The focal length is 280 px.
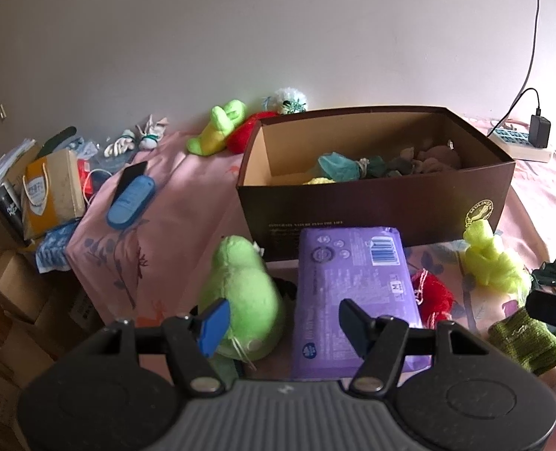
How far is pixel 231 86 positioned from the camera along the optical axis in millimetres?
691

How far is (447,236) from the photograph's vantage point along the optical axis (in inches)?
11.65

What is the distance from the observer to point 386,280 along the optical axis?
0.212 metres

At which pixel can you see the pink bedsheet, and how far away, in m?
[160,209], 0.491 m

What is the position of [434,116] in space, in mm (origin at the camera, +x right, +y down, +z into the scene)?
(264, -191, 394)

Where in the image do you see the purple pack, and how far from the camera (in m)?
(358,287), 0.210 m

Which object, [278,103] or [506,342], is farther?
[278,103]

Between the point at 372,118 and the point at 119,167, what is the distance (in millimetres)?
669

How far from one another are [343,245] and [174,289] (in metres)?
0.259

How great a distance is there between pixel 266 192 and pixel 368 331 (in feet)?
0.617

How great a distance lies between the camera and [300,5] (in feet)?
1.693

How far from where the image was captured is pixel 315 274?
0.752 feet

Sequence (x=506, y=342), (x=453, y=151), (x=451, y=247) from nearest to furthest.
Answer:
1. (x=506, y=342)
2. (x=451, y=247)
3. (x=453, y=151)

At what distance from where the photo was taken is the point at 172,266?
0.396 m

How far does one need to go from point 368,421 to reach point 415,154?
487 millimetres

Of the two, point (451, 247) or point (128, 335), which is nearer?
point (128, 335)

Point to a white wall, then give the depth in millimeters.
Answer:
(279,45), 597 millimeters

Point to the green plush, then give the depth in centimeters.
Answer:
(244, 294), 21.7 centimeters

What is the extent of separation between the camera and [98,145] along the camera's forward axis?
762 mm

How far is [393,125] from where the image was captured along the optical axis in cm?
41.6

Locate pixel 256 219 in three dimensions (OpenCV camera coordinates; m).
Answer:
(-0.022, -0.007, 0.293)

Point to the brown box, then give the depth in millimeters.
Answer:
(372,197), 253 millimeters
